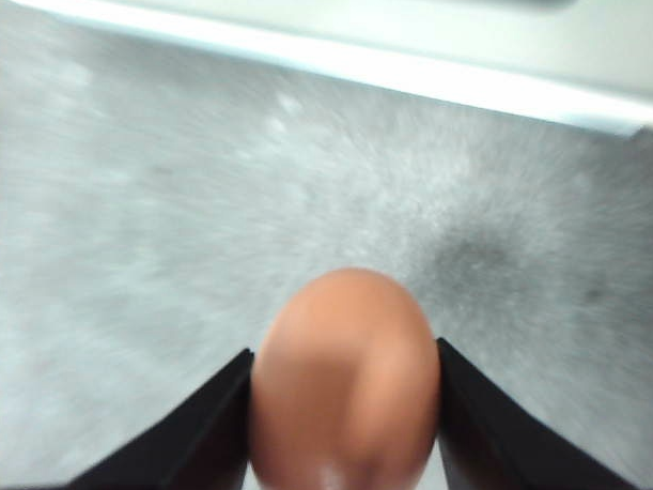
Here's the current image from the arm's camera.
| depth of the surface at (539, 20) (mm) | 125 |
| distance from camera to the surface at (62, 334) (mm) | 234 |
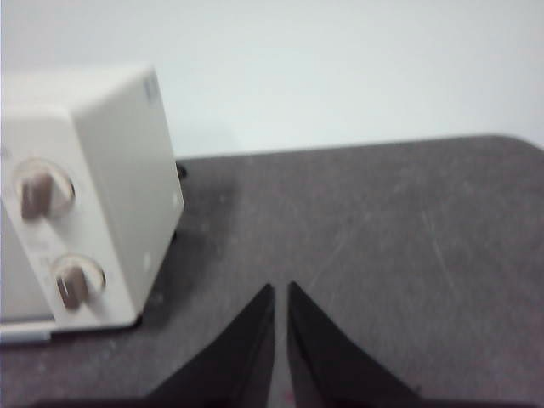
| depth of the surface at (195, 323) (mm) | 341 |
| distance from camera to the surface at (512, 184) (mm) | 549 |
